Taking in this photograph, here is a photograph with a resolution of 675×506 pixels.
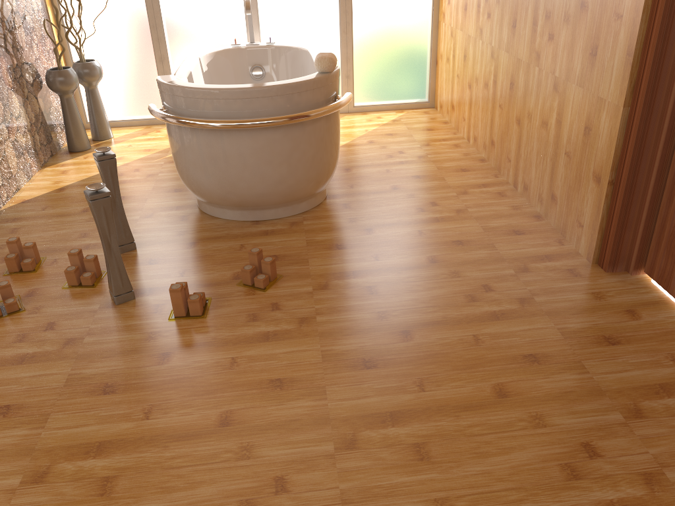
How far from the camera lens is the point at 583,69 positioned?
237 centimetres

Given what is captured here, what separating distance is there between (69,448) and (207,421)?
1.26 feet

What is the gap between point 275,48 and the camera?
400cm

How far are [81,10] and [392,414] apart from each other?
3550 mm

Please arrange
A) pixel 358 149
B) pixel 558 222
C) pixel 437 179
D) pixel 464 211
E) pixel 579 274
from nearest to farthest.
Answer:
pixel 579 274, pixel 558 222, pixel 464 211, pixel 437 179, pixel 358 149

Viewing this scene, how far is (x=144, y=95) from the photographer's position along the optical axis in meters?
4.45

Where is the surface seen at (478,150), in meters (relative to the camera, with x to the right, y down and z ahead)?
(0.90, -0.65, 3.73)

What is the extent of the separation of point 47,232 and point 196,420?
1647mm

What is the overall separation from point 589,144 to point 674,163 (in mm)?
354

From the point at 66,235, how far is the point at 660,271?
2.63m

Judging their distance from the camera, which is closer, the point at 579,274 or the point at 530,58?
the point at 579,274

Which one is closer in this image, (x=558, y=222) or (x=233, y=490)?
(x=233, y=490)

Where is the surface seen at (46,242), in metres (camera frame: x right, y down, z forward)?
(-1.39, -0.05, 2.79)

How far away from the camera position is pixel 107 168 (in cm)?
248

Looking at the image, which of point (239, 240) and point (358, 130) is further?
point (358, 130)

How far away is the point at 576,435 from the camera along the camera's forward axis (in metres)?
1.62

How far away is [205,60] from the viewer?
381 centimetres

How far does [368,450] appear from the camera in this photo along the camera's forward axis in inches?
62.9

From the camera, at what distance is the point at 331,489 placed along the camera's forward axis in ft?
4.89

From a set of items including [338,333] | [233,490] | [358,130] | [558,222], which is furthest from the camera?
[358,130]

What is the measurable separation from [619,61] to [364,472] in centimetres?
169

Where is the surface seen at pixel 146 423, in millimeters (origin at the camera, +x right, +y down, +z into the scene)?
(-561, 502, 1714)

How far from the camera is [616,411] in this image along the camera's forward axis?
1.70 metres
